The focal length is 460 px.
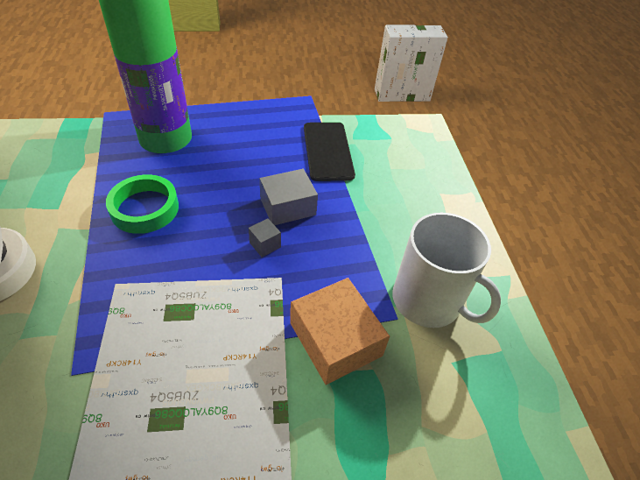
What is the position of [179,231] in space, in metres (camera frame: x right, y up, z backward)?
(-0.198, 0.012, -0.643)

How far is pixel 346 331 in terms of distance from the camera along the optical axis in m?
0.50

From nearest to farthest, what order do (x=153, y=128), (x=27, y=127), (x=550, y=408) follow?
(x=550, y=408)
(x=153, y=128)
(x=27, y=127)

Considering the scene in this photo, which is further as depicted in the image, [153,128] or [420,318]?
[153,128]

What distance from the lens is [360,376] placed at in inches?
20.64

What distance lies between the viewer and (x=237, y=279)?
1.957 ft

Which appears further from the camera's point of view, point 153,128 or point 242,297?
point 153,128

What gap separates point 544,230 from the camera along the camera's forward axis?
154.3 cm

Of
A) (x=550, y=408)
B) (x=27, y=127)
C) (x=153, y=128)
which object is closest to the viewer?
(x=550, y=408)

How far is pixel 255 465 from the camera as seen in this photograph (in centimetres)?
45.5

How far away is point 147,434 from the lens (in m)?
0.47

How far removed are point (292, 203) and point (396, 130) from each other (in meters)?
0.29

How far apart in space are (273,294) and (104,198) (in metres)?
0.30

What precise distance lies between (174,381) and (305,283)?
0.642 feet

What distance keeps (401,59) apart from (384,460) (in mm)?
1683

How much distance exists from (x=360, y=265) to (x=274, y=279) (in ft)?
0.38

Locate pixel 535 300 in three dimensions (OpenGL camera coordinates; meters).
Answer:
(0.623, -0.176, -1.356)

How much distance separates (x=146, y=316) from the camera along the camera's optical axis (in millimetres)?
553

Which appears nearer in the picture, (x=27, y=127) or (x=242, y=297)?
(x=242, y=297)

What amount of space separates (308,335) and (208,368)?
0.390 feet

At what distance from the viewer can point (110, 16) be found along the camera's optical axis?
0.59 metres

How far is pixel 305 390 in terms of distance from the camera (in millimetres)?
509

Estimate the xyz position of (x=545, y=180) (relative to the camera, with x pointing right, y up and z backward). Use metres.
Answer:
(0.826, 0.216, -1.709)
